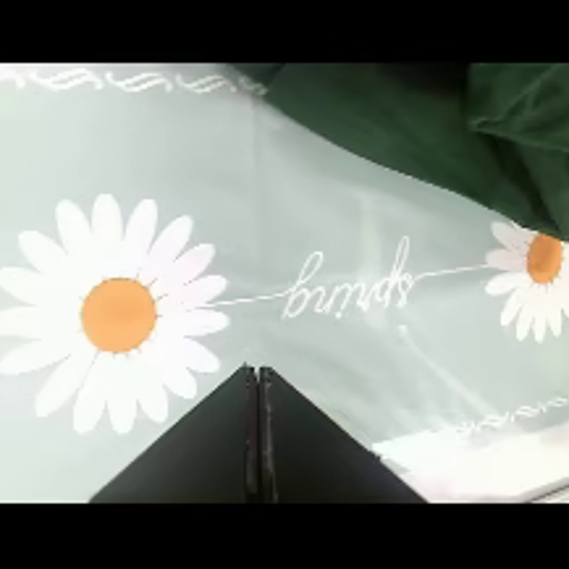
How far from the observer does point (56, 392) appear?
299 mm

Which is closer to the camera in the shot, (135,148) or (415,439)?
(135,148)

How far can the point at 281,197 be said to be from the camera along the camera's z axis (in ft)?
1.145

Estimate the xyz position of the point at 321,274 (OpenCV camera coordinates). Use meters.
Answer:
(0.021, -0.006, 0.367)

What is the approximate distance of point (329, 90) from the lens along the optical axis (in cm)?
34.4

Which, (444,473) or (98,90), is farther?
(444,473)

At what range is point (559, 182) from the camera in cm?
39.1

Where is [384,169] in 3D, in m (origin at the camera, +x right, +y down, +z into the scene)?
(0.060, -0.069, 0.381)

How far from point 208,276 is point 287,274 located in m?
0.048

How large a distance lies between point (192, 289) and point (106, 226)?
0.055m

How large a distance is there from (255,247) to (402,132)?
11.0 centimetres

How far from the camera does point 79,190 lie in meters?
0.294

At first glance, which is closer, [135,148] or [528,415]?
[135,148]

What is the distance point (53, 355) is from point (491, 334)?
11.55 inches

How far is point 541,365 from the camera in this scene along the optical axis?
0.473 metres

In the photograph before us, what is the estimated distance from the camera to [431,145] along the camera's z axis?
1.233ft

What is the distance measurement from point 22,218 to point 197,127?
9.8 centimetres

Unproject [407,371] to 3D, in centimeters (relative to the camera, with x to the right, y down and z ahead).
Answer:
(7.9, 5.6, 40.8)

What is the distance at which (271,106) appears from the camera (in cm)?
34.0

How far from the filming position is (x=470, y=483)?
0.450 meters
